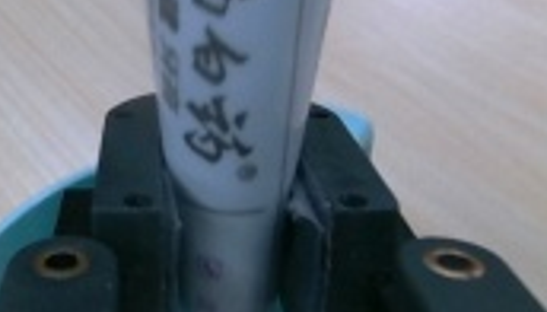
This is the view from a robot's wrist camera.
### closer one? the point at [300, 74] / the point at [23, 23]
point at [300, 74]

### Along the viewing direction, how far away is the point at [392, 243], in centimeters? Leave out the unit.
8.0

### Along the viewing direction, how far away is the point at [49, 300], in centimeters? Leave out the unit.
6.2

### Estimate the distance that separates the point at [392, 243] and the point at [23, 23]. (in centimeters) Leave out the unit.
26.9

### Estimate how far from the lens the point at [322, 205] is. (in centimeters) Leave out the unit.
8.0

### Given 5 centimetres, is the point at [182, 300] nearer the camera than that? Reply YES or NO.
NO

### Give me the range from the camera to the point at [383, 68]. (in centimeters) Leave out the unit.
28.0

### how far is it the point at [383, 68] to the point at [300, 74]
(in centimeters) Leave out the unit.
21.1

